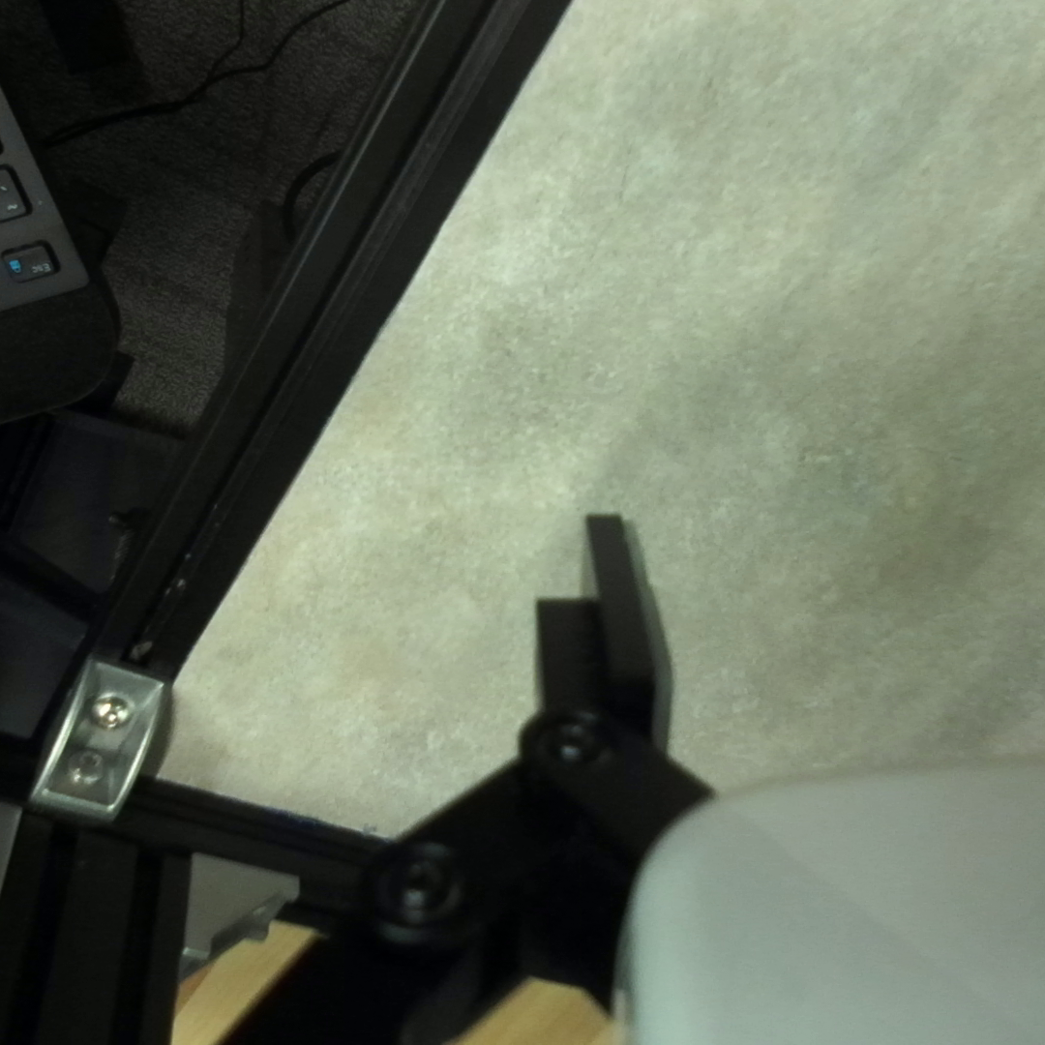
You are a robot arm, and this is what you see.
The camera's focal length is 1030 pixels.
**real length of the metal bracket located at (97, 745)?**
3 cm

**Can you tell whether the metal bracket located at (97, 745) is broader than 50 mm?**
no

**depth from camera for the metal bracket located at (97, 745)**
24 cm

